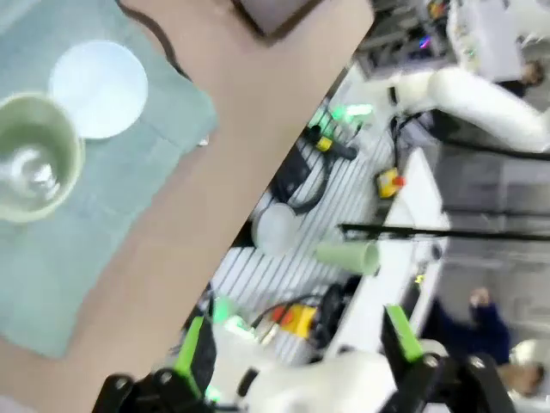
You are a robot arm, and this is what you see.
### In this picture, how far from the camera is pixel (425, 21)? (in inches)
That's 67.1 inches.

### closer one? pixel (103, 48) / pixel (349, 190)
It's pixel (103, 48).

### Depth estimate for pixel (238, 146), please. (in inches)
About 19.0 inches.

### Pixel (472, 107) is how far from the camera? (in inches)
It's 25.0 inches away.

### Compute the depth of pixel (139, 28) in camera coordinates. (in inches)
The depth is 13.4 inches.

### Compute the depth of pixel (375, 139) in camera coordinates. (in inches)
37.7 inches, roughly.

